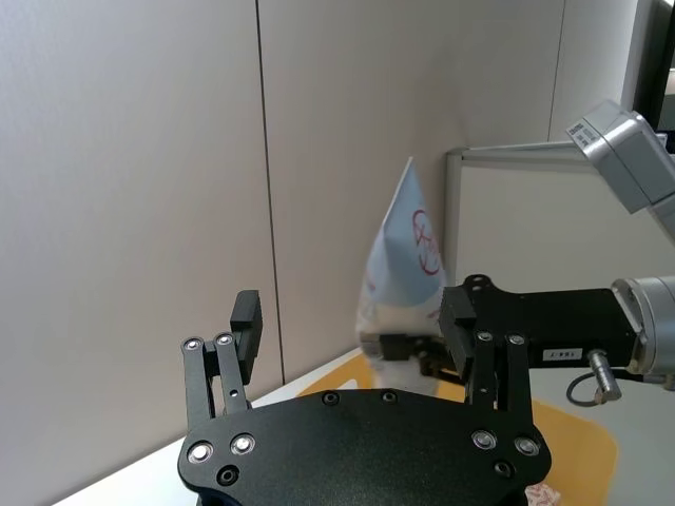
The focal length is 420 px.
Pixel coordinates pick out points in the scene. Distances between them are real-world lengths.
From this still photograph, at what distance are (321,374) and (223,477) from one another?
27.18 inches

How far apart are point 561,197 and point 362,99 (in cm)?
37.8

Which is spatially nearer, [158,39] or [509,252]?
[158,39]

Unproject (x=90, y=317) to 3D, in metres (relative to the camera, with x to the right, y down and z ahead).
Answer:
(-0.282, 0.072, 0.472)

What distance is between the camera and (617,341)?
0.22 metres

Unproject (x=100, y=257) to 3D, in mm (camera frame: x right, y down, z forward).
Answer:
(-263, 3, 461)

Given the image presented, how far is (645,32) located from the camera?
117.5cm

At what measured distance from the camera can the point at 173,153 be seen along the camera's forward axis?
0.47m

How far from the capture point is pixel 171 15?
42.5cm

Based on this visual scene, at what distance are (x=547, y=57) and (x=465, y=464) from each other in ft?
3.69

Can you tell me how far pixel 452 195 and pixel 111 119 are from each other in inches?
25.61

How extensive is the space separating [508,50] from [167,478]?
972 millimetres

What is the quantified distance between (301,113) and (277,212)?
142 millimetres

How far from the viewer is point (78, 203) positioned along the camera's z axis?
16.78 inches

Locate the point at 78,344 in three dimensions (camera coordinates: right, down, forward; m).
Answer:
(-0.295, 0.102, 0.471)

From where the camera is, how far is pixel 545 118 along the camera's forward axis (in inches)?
42.63

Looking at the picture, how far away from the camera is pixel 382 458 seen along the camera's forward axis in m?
0.11

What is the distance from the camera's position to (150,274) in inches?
20.08

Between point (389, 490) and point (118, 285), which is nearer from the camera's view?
point (389, 490)

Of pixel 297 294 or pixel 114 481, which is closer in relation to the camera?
pixel 114 481

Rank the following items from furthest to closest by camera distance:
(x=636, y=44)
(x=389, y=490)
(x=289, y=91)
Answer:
(x=636, y=44), (x=289, y=91), (x=389, y=490)

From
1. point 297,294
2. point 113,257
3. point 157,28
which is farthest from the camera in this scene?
point 297,294

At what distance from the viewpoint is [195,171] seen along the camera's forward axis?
1.635 feet
